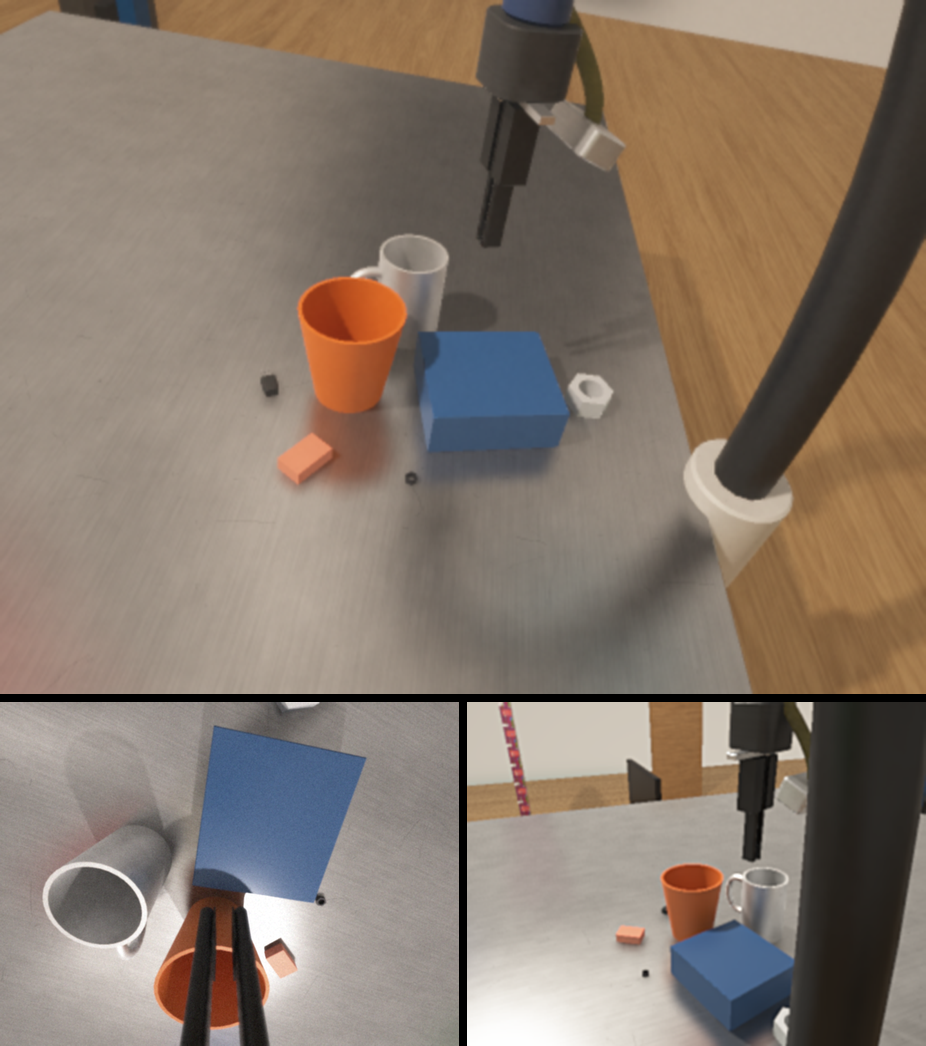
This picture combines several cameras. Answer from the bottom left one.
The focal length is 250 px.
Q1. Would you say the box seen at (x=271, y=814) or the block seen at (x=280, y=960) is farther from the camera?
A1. I think the block.

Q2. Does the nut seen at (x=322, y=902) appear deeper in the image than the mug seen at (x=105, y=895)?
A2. yes

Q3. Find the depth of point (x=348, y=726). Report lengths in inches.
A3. 8.2 in or so.

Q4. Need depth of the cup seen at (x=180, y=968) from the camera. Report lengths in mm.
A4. I'd say 241 mm.

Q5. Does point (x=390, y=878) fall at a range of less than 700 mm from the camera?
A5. yes

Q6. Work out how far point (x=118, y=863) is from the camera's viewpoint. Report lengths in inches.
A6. 6.3 in from the camera.

